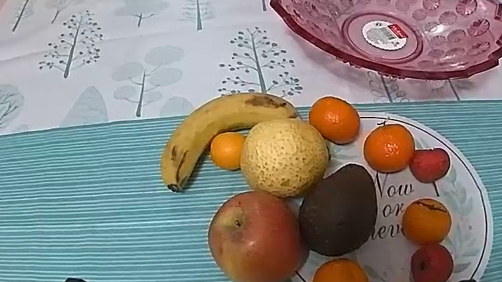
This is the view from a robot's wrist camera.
Input: Scanning the image column by column from right to left, which do you reach first, the red apple or the dark avocado?
Output: the dark avocado
Input: If you subtract the horizontal image position of the dark avocado from that of the banana, measured from the left edge, is the result positive?
Output: no
